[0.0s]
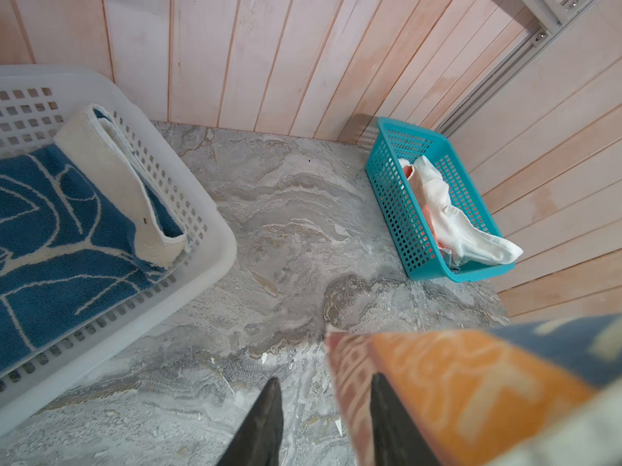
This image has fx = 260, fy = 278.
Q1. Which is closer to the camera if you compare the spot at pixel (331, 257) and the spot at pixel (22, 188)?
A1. The spot at pixel (22, 188) is closest.

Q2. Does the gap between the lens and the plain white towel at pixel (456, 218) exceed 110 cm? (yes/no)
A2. No.

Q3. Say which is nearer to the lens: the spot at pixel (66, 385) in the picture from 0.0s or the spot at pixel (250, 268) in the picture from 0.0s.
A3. The closer one is the spot at pixel (66, 385) in the picture from 0.0s.

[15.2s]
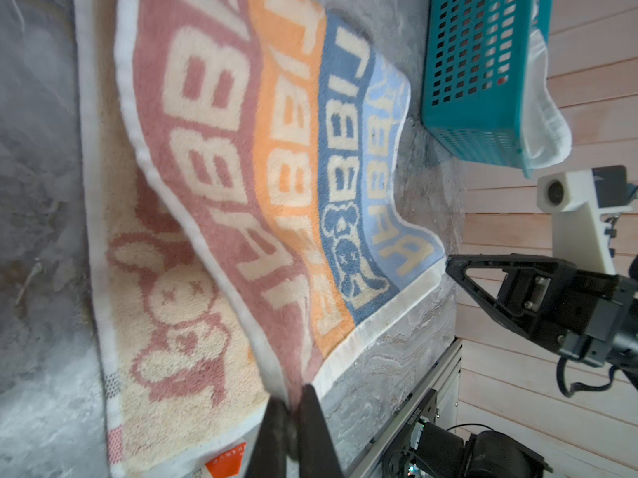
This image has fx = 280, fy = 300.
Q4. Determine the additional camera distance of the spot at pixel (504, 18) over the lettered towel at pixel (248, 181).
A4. Around 14.3 cm, I think.

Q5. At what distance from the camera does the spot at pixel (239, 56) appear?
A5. Maybe 13.7 cm.

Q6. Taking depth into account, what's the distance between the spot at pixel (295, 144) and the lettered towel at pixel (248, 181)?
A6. Approximately 4.5 cm.

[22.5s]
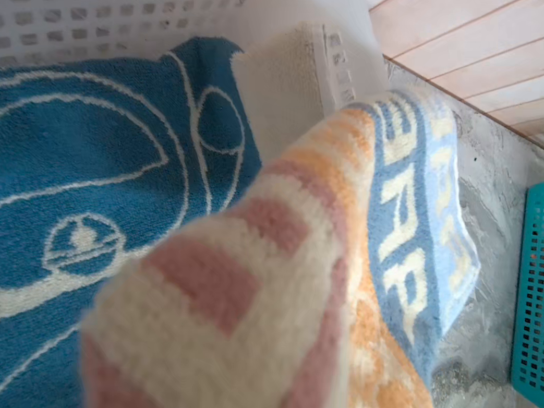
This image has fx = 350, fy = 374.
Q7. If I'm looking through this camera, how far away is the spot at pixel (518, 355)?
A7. About 48.9 cm.

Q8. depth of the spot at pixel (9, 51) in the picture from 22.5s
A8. The depth is 15.6 cm.

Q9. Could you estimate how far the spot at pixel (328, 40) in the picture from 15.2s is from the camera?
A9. About 19.3 cm from the camera.

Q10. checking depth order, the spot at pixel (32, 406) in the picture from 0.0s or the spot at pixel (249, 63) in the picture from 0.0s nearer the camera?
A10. The spot at pixel (32, 406) in the picture from 0.0s sits closer.

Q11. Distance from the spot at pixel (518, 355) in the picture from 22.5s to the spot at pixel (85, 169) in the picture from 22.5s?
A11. Approximately 57.8 cm.

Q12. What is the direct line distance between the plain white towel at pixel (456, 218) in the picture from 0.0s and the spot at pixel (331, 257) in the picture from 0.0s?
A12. About 27.9 cm, straight-line.

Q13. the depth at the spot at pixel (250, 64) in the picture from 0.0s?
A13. It's about 41.8 cm away.

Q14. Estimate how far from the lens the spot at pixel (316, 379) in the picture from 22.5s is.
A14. About 7.2 cm.

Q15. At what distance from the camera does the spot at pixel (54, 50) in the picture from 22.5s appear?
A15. Maybe 16.7 cm.

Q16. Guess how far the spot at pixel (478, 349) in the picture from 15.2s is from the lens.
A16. Looks like 67.8 cm.

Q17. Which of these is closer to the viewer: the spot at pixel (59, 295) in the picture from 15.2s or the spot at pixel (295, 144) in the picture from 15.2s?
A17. Looks like the spot at pixel (59, 295) in the picture from 15.2s.

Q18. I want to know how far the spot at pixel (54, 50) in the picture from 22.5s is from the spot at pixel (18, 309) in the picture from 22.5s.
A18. Approximately 11.7 cm.

